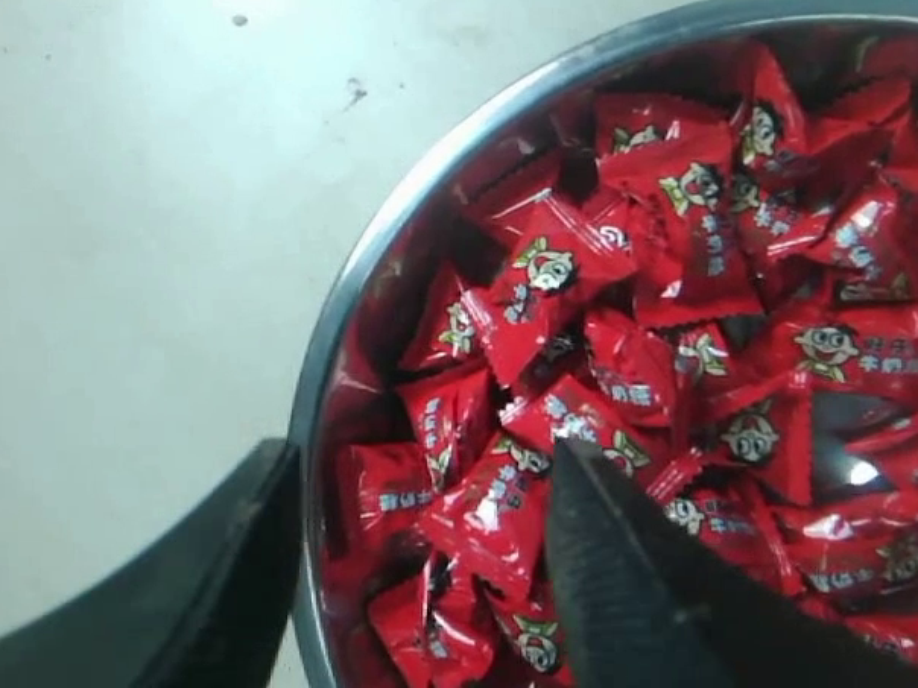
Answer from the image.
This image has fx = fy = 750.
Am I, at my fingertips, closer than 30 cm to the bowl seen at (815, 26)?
yes

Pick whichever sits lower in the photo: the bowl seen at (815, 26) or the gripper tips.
the gripper tips

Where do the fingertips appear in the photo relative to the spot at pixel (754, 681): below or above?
above

